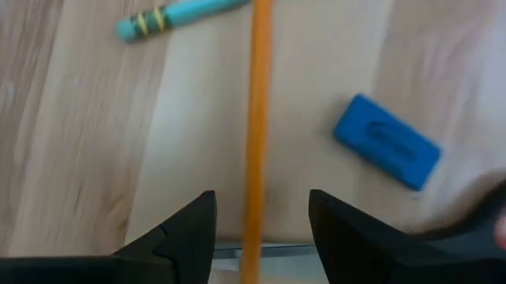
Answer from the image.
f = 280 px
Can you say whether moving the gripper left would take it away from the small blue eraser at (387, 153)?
Yes
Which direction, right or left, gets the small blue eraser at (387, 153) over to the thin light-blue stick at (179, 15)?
left
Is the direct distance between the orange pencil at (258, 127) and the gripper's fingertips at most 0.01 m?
No
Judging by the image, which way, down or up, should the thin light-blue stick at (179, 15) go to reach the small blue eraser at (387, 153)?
down
